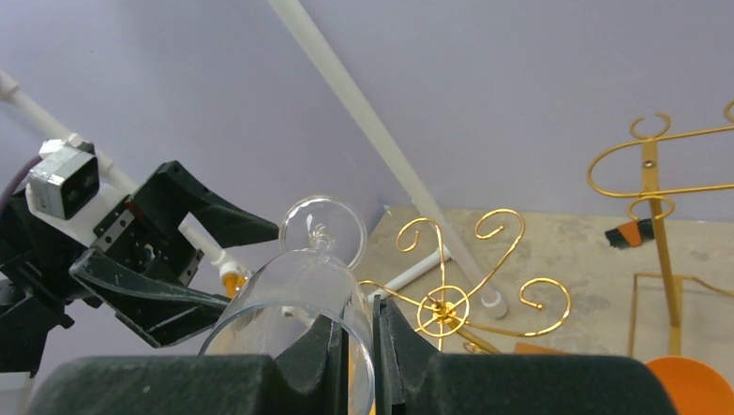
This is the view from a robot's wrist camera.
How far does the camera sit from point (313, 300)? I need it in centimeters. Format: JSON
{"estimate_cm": 11.5}
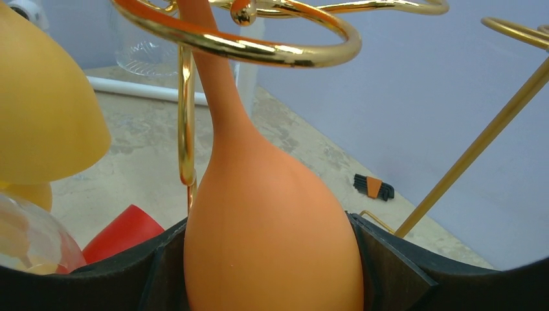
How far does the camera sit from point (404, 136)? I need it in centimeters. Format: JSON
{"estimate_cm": 50.3}
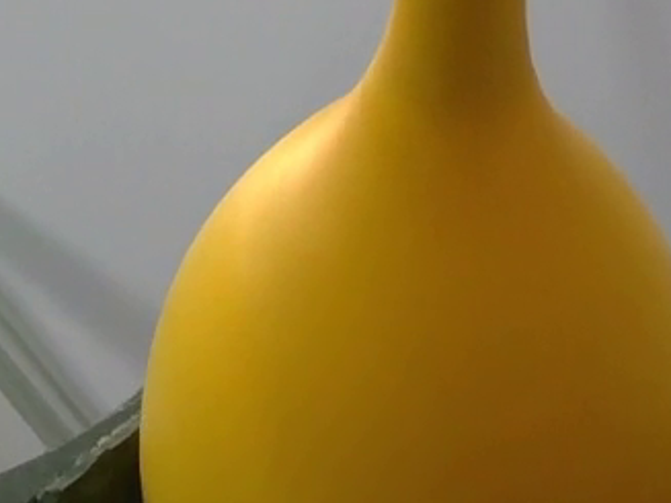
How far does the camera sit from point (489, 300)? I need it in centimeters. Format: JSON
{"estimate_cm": 8.3}
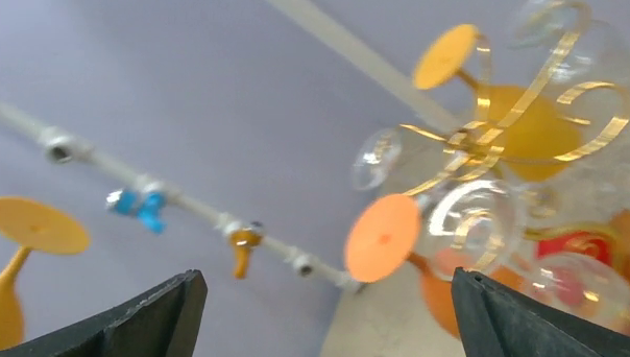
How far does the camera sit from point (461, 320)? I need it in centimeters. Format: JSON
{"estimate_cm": 13.2}
